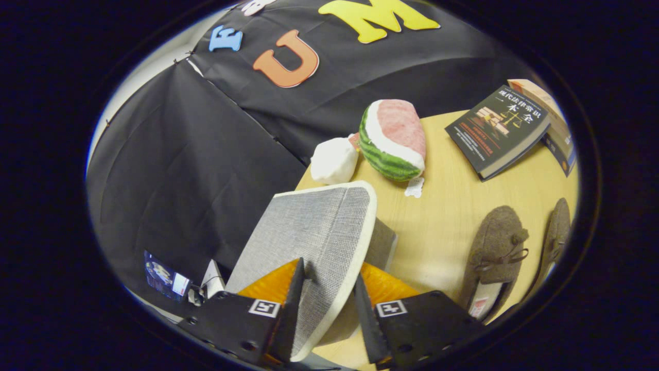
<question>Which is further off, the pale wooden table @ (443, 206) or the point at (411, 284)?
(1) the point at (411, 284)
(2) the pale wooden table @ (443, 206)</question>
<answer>(2) the pale wooden table @ (443, 206)</answer>
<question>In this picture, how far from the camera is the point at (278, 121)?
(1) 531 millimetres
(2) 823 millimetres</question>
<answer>(2) 823 millimetres</answer>
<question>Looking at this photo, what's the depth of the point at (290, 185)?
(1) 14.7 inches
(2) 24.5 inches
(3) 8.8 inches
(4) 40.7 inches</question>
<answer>(4) 40.7 inches</answer>
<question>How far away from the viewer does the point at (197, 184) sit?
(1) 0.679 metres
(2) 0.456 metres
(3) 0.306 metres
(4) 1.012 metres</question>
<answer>(1) 0.679 metres</answer>
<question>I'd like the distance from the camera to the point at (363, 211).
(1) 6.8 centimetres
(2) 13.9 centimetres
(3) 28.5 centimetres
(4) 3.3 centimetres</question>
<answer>(2) 13.9 centimetres</answer>
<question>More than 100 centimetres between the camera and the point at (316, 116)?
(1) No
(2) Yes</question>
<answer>(1) No</answer>
